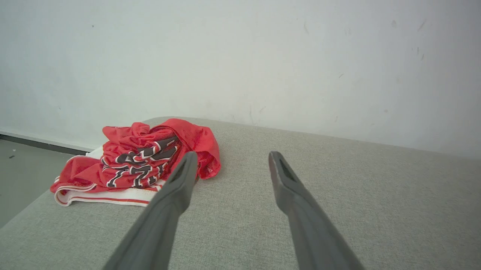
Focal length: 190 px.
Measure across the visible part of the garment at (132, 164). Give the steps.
True size: about 25.5 cm
Endpoints: (60, 173), (219, 155)
Size in pixels = sqrt((219 - 60)^2 + (173 - 155)^2) = 160 px
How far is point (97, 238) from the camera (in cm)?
21.1
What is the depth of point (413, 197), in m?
0.269
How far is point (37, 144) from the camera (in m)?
0.967
